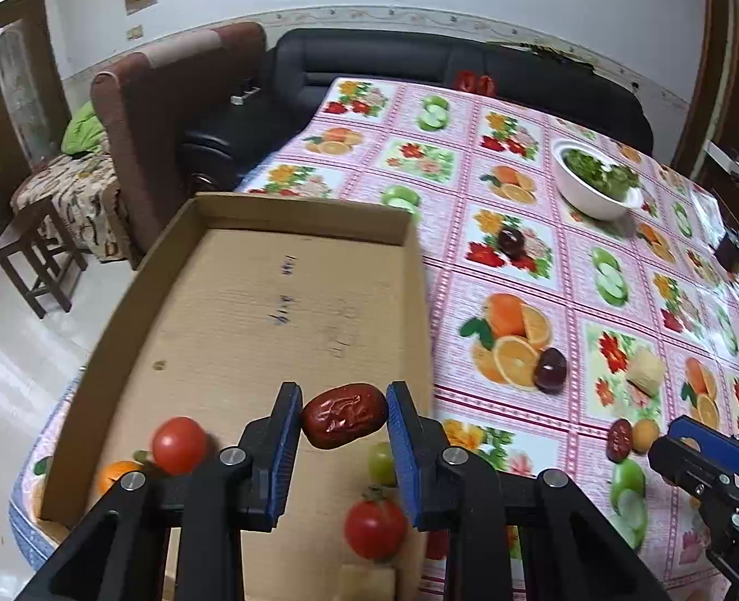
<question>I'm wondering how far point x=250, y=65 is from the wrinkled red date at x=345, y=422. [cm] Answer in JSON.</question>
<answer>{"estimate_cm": 179.2}</answer>
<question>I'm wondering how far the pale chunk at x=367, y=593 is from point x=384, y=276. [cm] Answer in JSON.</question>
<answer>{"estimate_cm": 22.6}</answer>
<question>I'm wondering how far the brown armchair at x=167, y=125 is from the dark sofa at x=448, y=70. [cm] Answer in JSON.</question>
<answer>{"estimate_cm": 114.7}</answer>
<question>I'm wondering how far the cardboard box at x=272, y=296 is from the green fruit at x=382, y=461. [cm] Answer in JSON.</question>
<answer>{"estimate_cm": 14.8}</answer>
